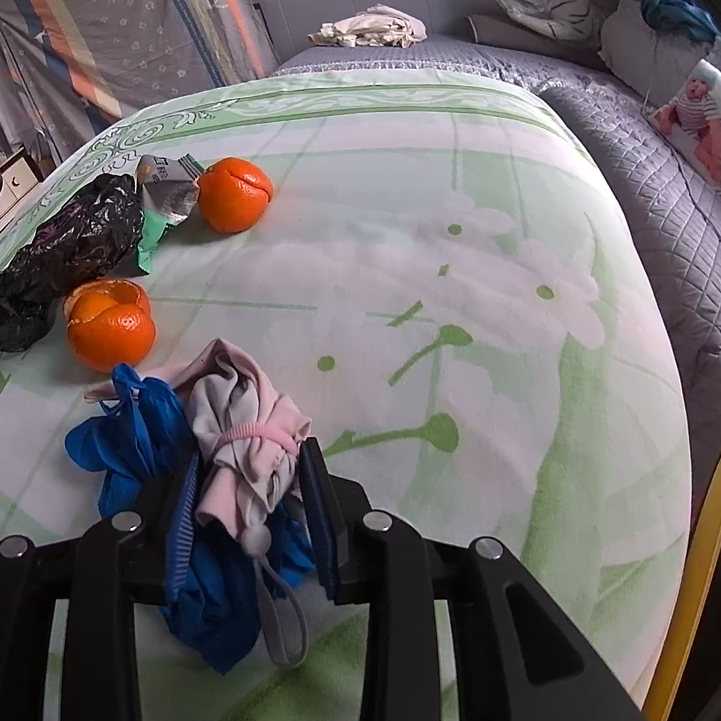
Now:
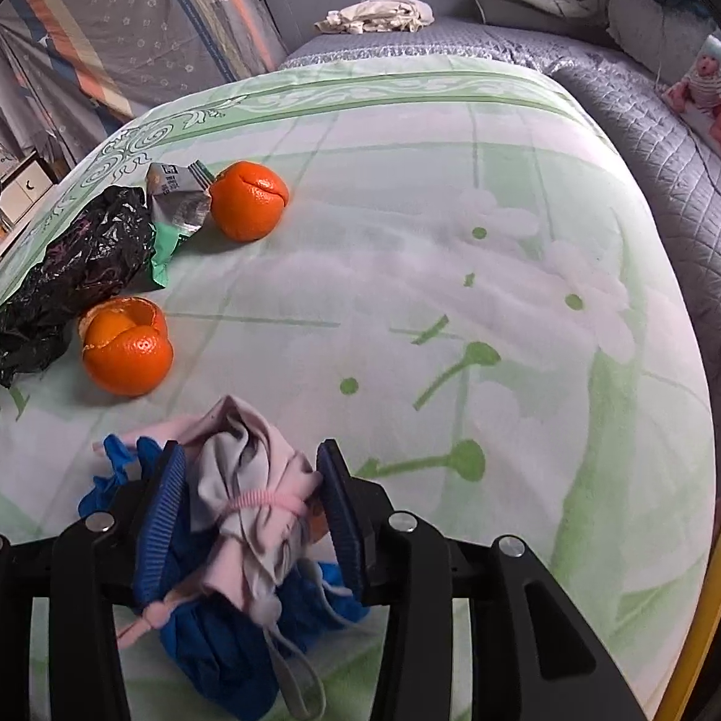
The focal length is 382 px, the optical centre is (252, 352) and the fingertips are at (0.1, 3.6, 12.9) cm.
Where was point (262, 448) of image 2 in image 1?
[251, 386]
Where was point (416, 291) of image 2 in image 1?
[394, 280]
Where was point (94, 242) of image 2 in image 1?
[86, 220]
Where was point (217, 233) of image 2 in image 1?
[202, 224]
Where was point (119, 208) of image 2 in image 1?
[111, 191]
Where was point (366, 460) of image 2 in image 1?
[342, 433]
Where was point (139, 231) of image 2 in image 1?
[129, 214]
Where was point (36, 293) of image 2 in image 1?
[28, 264]
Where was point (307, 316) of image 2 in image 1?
[287, 300]
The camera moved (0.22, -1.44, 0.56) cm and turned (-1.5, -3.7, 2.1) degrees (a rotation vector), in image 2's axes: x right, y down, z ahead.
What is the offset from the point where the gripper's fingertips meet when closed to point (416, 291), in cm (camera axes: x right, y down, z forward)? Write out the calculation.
Match in image 1: (394, 280)
Lens distortion: small
Corrected for the turn = (394, 280) rotated by (1.5, 3.7, -2.1) degrees = (421, 262)
Disparity in y = 262 - 291 = -29 px
Pixels from centre = 262 - 352 = -90 px
Depth = (focal length * move down - pixels from centre * move ahead) / disparity = (382 * (-1.44) - (-90) * 0.56) / (-29) = (-550.08 - (-50.4)) / (-29) = -499.68 / (-29) = 17.2 cm
Right of the camera ≈ 8.0 cm
Down from the camera ≈ -2.9 cm
Offset = (right, down, depth) - fingertips = (8.0, -2.9, 17.2) - (0.1, 3.6, 12.9) = (7.9, -6.5, 4.3) cm
Between the fingers? no
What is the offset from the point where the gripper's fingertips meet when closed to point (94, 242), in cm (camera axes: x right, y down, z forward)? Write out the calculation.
Match in image 1: (86, 220)
Lens distortion: too large to triangulate
Depth ≈ 17.1 cm
Right of the camera ≈ -7.8 cm
Down from the camera ≈ -5.4 cm
Offset = (right, down, depth) - fingertips = (-7.8, -5.4, 17.1) - (0.1, 3.6, 12.9) = (-7.9, -9.0, 4.2) cm
Between the fingers? no
